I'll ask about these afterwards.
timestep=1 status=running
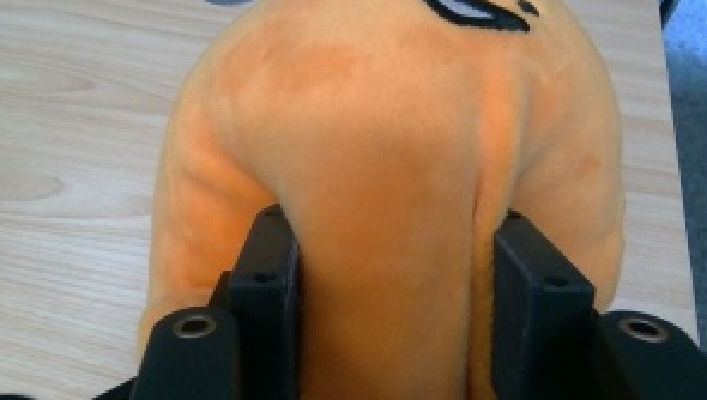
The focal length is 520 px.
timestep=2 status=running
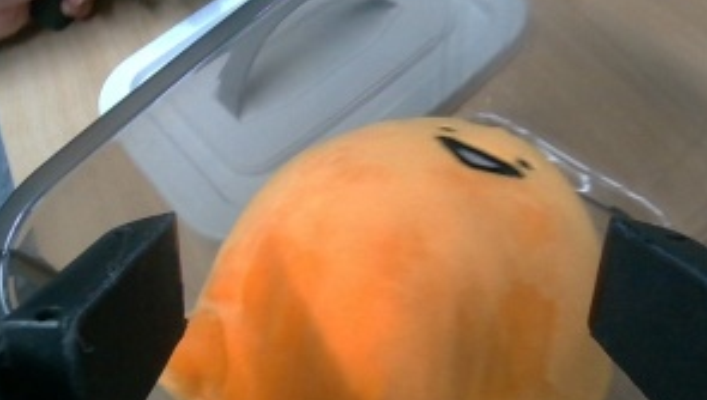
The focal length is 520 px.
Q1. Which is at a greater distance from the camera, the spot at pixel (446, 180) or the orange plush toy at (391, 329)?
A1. The spot at pixel (446, 180)

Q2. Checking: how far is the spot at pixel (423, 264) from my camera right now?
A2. About 12.4 cm

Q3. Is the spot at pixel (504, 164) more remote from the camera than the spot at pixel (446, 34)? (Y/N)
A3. N

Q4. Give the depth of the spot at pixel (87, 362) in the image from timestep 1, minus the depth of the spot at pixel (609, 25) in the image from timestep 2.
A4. -12.6 cm

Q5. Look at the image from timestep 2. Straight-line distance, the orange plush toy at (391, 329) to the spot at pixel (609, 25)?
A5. About 27.9 cm

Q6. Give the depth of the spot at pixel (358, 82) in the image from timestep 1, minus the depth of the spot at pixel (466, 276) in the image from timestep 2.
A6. -4.6 cm

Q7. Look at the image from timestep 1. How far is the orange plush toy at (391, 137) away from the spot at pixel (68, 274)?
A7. About 18.4 cm

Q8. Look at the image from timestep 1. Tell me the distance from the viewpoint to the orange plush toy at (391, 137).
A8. About 8.0 cm

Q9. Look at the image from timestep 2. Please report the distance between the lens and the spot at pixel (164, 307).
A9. About 8.9 cm

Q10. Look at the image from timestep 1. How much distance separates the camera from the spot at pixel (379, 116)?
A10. About 8.0 cm

